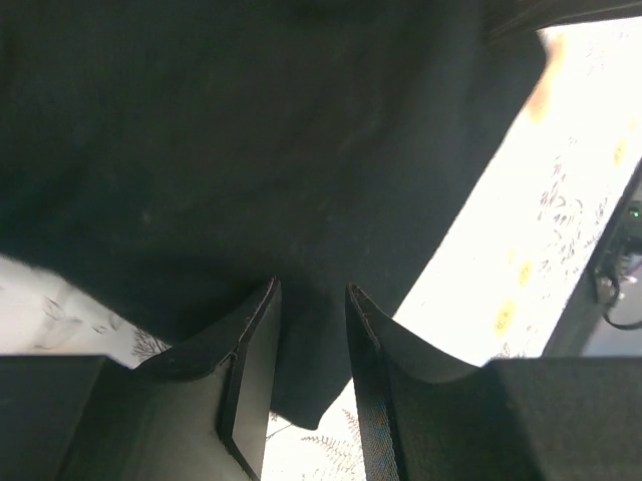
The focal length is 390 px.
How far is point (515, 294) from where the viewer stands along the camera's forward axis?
12.63 inches

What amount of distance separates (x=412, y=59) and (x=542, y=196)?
0.670ft

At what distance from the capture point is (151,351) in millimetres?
138

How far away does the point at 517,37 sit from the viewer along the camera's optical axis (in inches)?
8.38

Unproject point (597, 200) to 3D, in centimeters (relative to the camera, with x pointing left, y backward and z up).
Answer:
(-29.8, -40.8, 4.5)

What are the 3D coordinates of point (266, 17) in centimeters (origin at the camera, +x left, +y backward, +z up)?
(1.6, -13.5, 7.9)

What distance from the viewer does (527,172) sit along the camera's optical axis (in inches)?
11.51

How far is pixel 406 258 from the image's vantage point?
203mm

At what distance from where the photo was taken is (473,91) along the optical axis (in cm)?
20.9

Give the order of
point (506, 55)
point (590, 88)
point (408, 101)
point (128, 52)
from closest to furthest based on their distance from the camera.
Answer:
point (128, 52) < point (408, 101) < point (506, 55) < point (590, 88)

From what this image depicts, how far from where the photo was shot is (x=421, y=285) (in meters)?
0.23

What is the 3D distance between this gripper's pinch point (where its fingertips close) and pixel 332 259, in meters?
0.03

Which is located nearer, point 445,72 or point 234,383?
point 234,383

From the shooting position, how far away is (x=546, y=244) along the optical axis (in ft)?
1.12

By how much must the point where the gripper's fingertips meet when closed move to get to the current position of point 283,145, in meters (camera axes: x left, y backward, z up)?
(0.010, -0.002, 0.056)

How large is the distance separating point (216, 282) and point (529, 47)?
220mm

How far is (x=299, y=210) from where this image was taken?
0.523 feet

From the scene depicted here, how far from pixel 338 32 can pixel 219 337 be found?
127 mm

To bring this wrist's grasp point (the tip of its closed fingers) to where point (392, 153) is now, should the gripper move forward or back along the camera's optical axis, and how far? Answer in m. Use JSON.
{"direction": "forward", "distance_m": 0.033}

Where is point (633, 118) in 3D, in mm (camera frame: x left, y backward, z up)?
(-354, -429, 139)

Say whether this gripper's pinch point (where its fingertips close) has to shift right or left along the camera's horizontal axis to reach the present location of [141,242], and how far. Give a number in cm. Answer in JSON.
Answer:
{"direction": "left", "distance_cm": 5.4}

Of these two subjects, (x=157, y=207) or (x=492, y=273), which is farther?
(x=492, y=273)

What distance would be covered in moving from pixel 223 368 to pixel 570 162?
37.3 cm

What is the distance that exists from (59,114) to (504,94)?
22.0 centimetres

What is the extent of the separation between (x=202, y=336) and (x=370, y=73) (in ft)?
0.43

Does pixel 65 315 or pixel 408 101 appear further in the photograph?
pixel 408 101

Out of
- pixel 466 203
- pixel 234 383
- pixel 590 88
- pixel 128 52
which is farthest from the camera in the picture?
pixel 590 88
